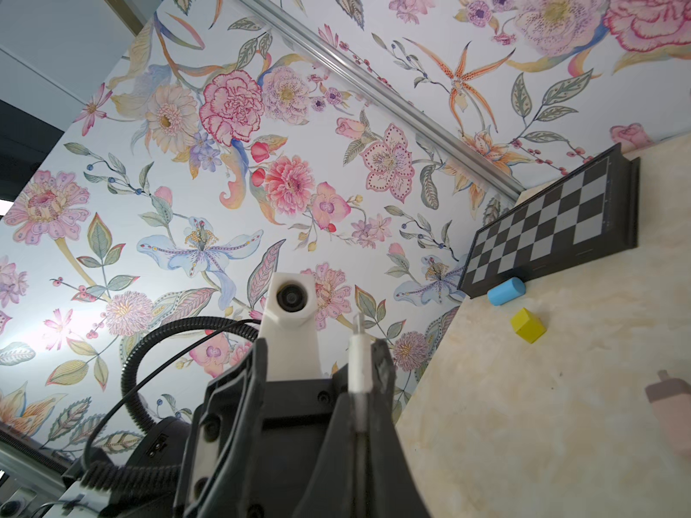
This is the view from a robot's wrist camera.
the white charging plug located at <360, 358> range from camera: 9 centimeters
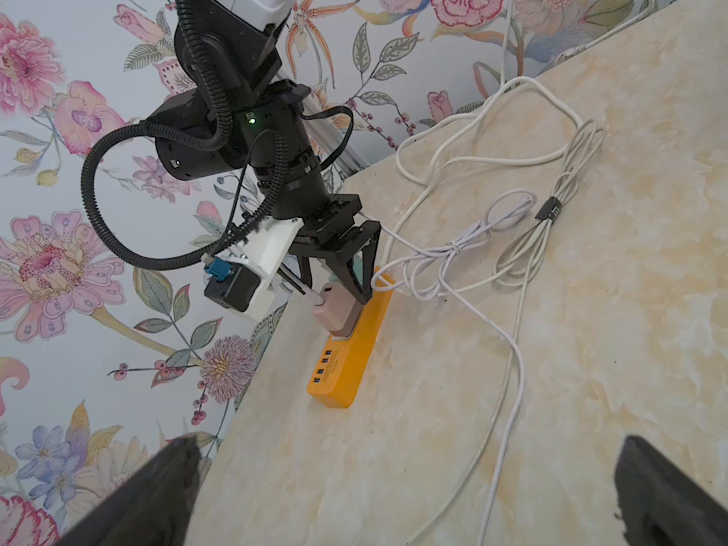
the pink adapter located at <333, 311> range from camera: 48 centimeters
